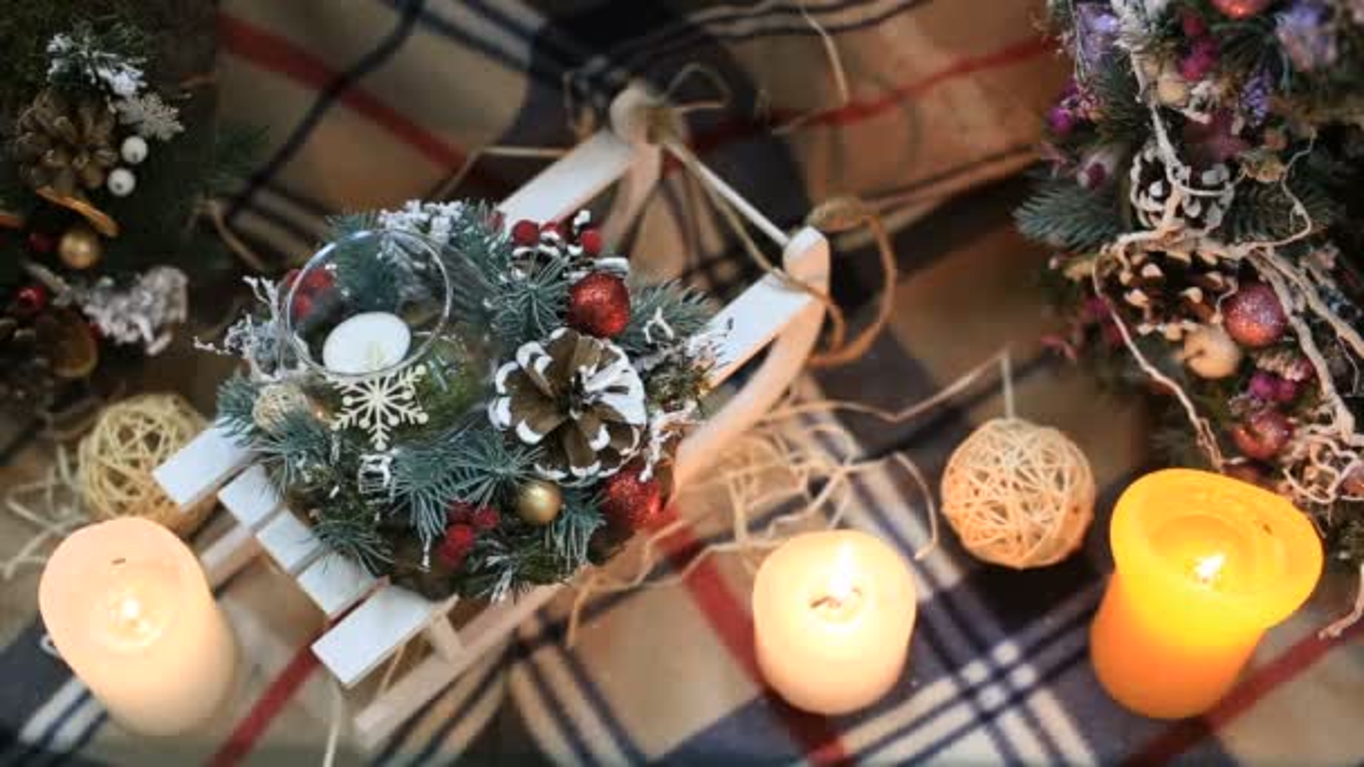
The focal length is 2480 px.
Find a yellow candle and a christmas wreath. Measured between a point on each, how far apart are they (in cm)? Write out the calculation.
Yellow candle: at (1196, 588), depth ≈ 96.0 cm
Christmas wreath: at (467, 395), depth ≈ 95.6 cm
Offset across the image ≈ 29.1 cm
Depth offset = 96.0 - 95.6 = 0.4 cm
Total distance = sqrt(offset across the image^2 + depth offset^2) = sqrt(29.1^2 + 0.4^2) = 29.1 cm
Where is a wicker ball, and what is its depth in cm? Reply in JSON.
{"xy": [1019, 494], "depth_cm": 104.0}
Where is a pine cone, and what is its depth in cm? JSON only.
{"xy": [573, 404], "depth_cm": 93.0}
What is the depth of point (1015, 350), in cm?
113.7
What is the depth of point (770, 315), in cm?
102.0
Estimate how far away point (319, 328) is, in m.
0.98
